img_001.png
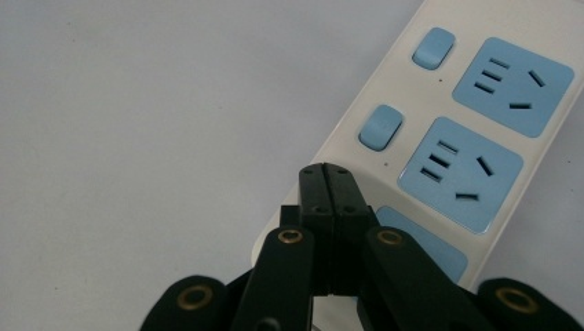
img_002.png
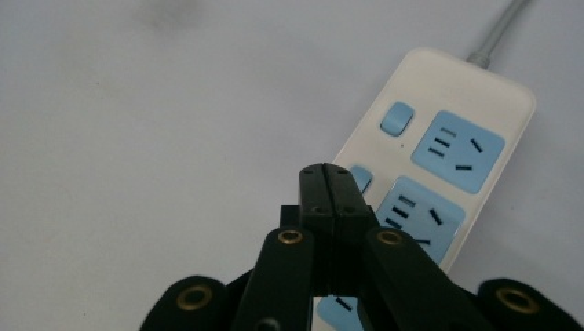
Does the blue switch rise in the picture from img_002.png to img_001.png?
yes
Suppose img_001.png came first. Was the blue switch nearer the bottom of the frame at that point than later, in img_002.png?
no
